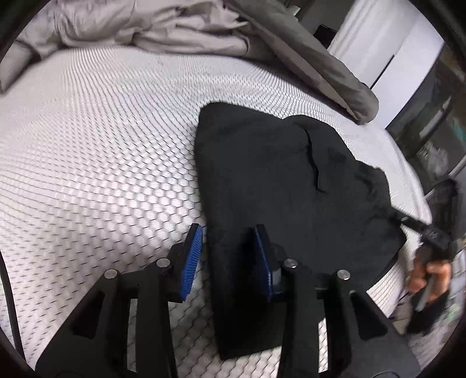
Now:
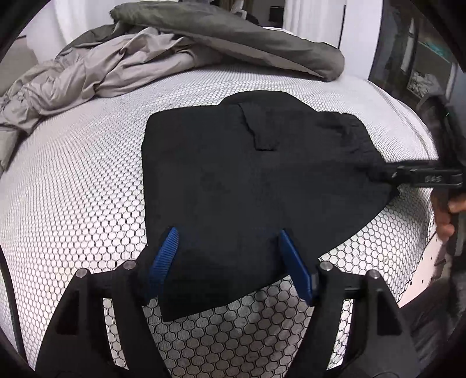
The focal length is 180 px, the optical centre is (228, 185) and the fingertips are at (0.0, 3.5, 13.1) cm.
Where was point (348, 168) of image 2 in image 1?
[369, 220]
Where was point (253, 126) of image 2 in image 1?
[317, 162]
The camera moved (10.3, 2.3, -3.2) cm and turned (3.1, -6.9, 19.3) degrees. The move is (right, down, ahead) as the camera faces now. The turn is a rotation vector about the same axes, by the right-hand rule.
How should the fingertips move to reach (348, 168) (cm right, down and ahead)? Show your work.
Same point in image 1: (369, 220)
Lens distortion: too large to triangulate
Depth: about 21.5 cm
Right of the camera: about 17.1 cm
Down from the camera: about -2.4 cm
From the fingertips = (right, down, depth) - fingertips = (17.1, -2.4, 21.5) - (0.0, 3.5, 13.1) = (17.1, -5.9, 8.4) cm
Between the fingers? no
